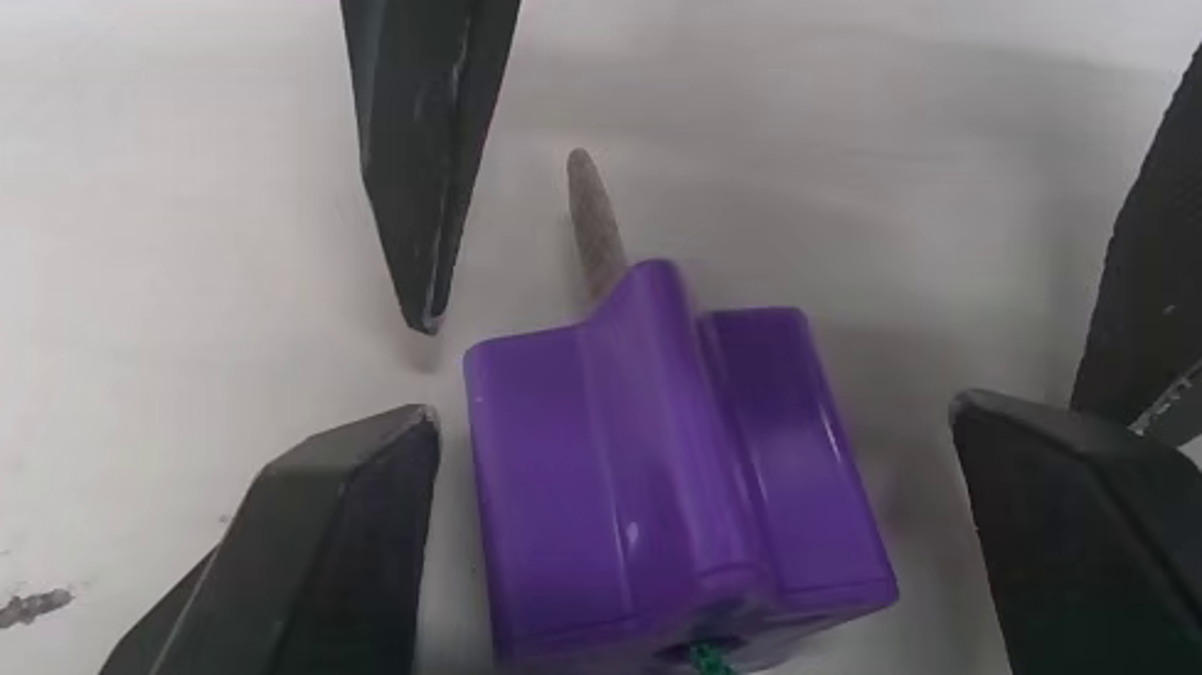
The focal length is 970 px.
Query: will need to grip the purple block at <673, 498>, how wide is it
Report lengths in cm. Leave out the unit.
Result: 3.2
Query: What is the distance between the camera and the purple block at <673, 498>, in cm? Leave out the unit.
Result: 7.3
